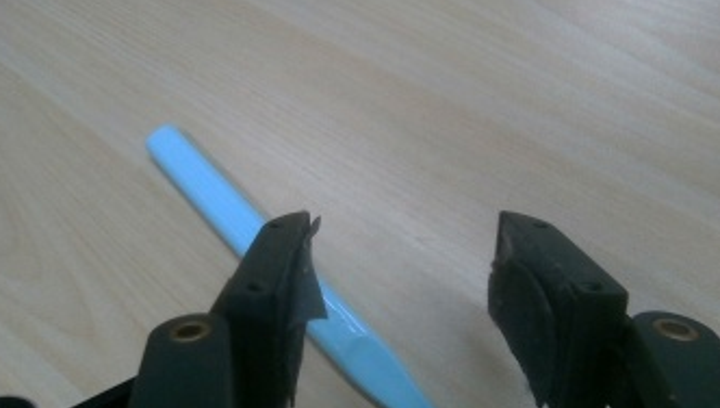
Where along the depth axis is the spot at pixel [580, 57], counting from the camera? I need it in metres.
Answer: Looks like 0.159 m.
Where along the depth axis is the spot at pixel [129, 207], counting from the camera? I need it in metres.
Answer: Looks like 0.162 m.
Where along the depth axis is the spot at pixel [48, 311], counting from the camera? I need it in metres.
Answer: Looks like 0.150 m.
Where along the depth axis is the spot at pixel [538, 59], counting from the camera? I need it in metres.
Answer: Looks like 0.161 m.
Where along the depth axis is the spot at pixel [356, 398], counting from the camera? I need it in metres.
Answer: Looks like 0.124 m.
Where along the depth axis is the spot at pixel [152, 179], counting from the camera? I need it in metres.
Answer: Looks like 0.165 m.
